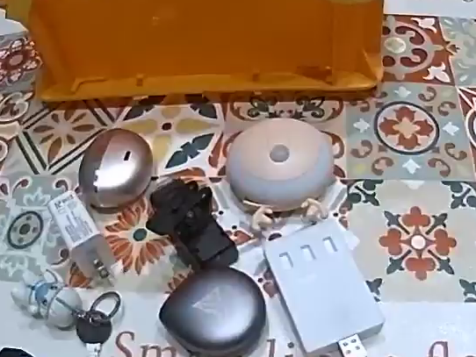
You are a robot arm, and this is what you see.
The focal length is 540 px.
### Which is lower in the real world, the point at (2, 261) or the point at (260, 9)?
The point at (2, 261)

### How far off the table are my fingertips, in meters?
0.173 m

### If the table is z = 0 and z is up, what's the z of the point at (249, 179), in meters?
0.028 m

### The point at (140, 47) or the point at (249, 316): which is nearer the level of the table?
The point at (249, 316)

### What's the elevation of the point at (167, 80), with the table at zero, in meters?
0.016 m

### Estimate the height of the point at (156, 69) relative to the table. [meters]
0.025 m

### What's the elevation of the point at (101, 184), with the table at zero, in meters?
0.027 m

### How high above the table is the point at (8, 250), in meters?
0.000 m

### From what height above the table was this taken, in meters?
0.299 m

